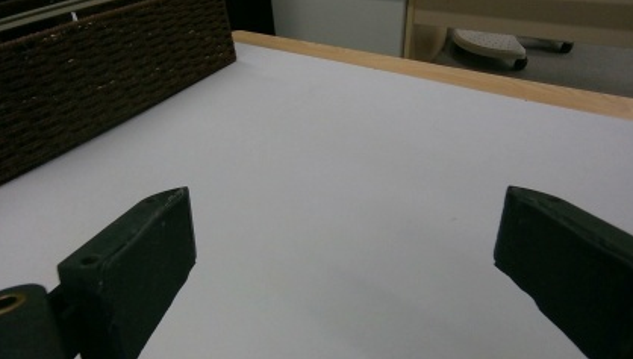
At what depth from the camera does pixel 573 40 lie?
117.2 centimetres

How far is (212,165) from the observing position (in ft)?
1.145

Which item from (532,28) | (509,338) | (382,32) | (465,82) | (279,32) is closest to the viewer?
(509,338)

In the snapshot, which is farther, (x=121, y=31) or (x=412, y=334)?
(x=121, y=31)

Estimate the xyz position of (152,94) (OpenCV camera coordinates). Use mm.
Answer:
(-224, -116, 445)

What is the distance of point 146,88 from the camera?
1.433ft

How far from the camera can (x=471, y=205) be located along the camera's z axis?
27.9 cm

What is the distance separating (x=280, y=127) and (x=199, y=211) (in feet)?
0.471

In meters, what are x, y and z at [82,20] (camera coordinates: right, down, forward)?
(-0.258, -0.176, 0.358)

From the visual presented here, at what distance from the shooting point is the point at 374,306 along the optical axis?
0.222 m

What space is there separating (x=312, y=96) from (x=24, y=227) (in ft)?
1.114

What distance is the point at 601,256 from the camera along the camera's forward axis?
6.5 cm

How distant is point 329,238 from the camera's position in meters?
0.267

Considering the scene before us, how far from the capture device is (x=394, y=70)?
1.688 feet

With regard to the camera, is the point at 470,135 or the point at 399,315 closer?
the point at 399,315

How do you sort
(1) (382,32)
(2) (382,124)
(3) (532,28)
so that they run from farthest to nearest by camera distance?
(1) (382,32)
(3) (532,28)
(2) (382,124)

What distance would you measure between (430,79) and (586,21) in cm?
106.5

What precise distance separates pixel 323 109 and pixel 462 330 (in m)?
0.289

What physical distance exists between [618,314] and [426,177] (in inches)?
9.89

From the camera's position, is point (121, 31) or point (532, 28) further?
point (532, 28)

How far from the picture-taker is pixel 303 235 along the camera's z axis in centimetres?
27.2

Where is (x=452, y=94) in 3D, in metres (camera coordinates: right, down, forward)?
(0.170, -0.107, 0.413)
